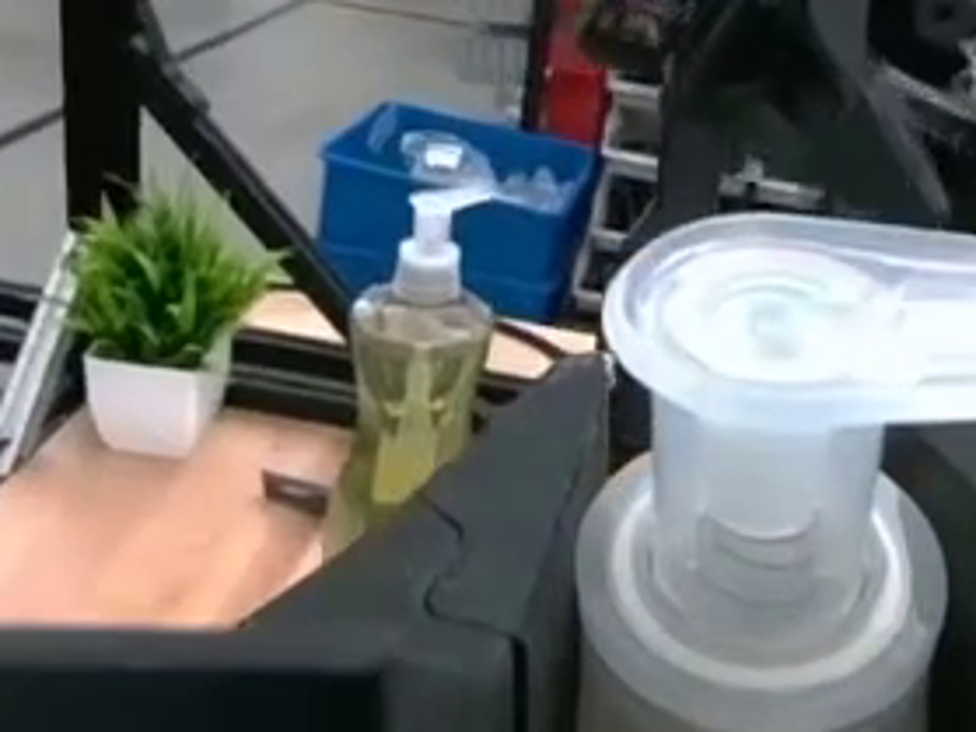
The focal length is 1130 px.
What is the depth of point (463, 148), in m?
2.618
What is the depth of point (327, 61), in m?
4.172
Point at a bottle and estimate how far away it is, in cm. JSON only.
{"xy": [418, 337], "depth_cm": 47.7}
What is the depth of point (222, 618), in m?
0.572
